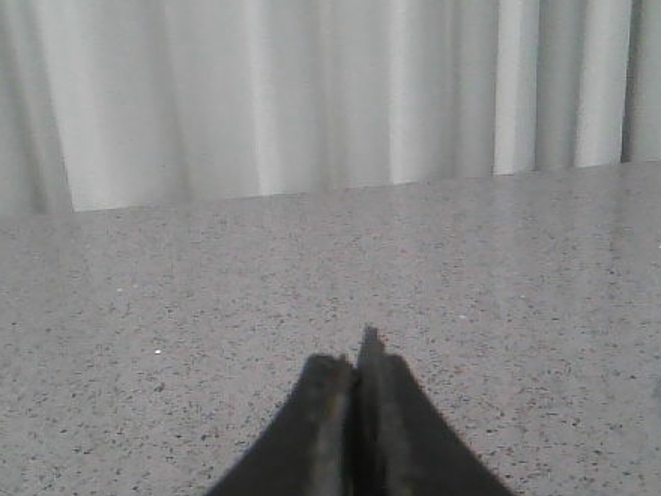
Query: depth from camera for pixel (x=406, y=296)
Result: 51.9cm
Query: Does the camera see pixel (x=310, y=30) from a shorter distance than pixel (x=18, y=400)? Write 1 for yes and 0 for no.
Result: 0
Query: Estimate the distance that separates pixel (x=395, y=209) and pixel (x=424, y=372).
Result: 26.7cm
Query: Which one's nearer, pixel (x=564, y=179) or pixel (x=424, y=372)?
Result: Pixel (x=424, y=372)
